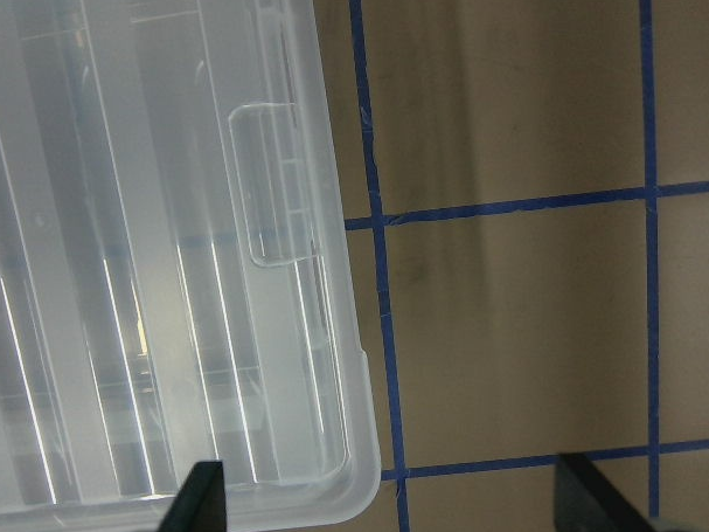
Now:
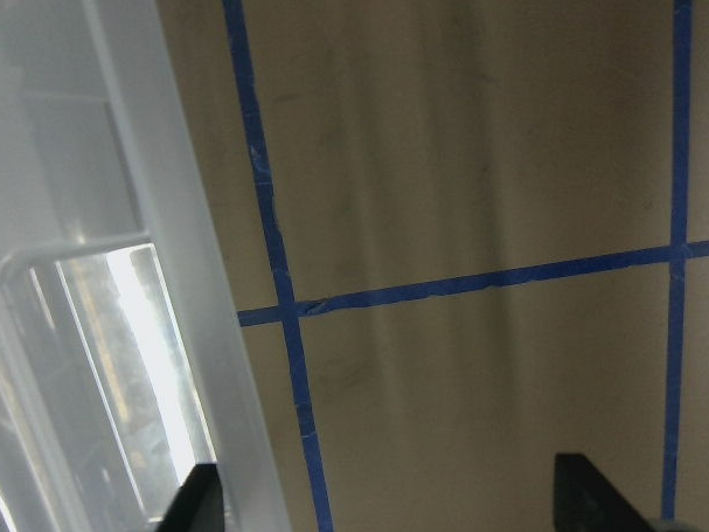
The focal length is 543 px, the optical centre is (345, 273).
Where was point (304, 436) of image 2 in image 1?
[382, 315]
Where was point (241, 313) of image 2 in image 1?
[346, 221]
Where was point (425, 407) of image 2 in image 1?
[469, 299]
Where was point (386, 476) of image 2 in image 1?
[439, 351]
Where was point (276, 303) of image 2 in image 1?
[369, 215]
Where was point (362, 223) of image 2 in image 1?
[431, 162]
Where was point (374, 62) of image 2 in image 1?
[444, 56]
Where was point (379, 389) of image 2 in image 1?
[437, 283]
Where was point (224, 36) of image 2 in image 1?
[350, 37]
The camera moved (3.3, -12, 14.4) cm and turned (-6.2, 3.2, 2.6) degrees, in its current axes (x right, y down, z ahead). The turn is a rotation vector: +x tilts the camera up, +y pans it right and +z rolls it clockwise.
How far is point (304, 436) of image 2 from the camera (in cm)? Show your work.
Same point in image 1: (382, 315)
Lens distortion: small
Corrected for the turn = (382, 315) rotated by (6.2, -3.2, -2.6) degrees = (352, 255)
Parallax in y = 255 − 436 = -181 px
Pixels from centre = 255 − 273 = -18 px
Depth = (focal length × move down − pixels from centre × move ahead) / parallax = (543 × (-12) − (-18) × 14.4) / (-181) = (-6516 − (-259.2)) / (-181) = -6256.8 / (-181) = 34.6 cm
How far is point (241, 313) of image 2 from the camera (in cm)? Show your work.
Same point in image 1: (346, 221)
Lens distortion: small
Corrected for the turn = (346, 221) rotated by (6.2, -3.2, -2.6) degrees = (312, 161)
Parallax in y = 161 − 313 = -152 px
Pixels from centre = 161 − 273 = -112 px
Depth = (focal length × move down − pixels from centre × move ahead) / parallax = (543 × (-12) − (-112) × 14.4) / (-152) = (-6516 − (-1612.8)) / (-152) = -4903.2 / (-152) = 32.3 cm
